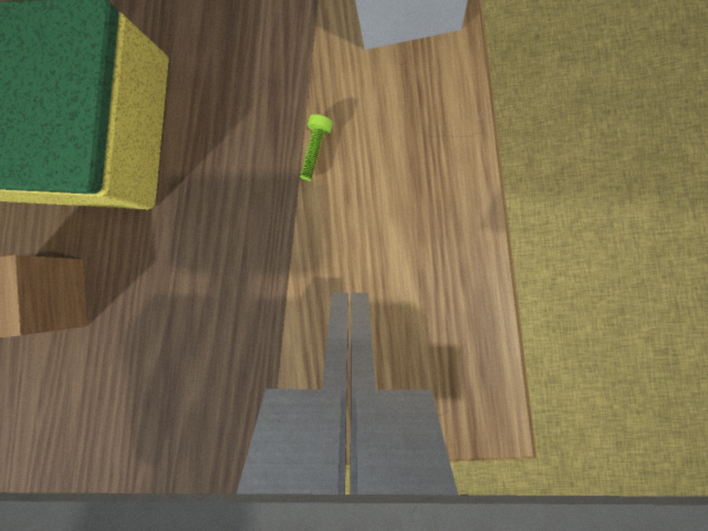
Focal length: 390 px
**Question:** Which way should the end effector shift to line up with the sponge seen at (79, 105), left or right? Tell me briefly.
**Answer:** left

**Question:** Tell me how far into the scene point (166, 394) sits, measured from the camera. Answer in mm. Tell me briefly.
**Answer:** About 166mm from the camera.

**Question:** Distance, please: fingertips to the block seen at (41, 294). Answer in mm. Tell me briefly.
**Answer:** Around 127mm to the block seen at (41, 294).

